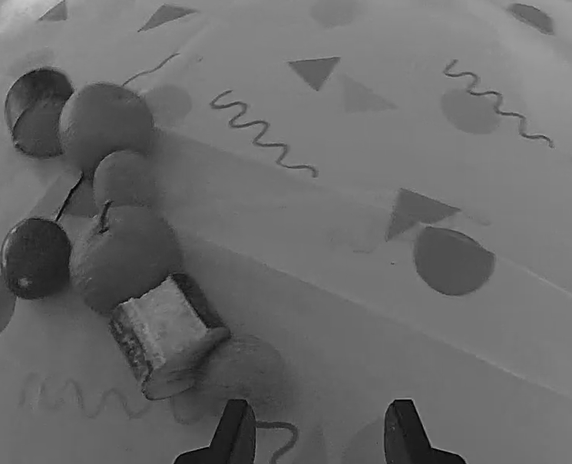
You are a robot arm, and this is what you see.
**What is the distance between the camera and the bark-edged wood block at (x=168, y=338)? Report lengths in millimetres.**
about 129 mm

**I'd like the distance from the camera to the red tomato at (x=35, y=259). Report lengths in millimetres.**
about 153 mm

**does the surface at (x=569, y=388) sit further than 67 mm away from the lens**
yes

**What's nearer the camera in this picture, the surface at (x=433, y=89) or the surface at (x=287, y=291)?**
the surface at (x=287, y=291)

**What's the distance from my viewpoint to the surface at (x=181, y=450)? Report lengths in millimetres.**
about 137 mm

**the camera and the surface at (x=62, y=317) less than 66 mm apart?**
no

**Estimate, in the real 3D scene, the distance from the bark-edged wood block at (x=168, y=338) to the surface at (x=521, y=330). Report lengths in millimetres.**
about 122 mm

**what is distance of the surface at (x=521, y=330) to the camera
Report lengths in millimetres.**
about 153 mm

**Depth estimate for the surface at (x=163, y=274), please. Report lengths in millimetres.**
about 144 mm

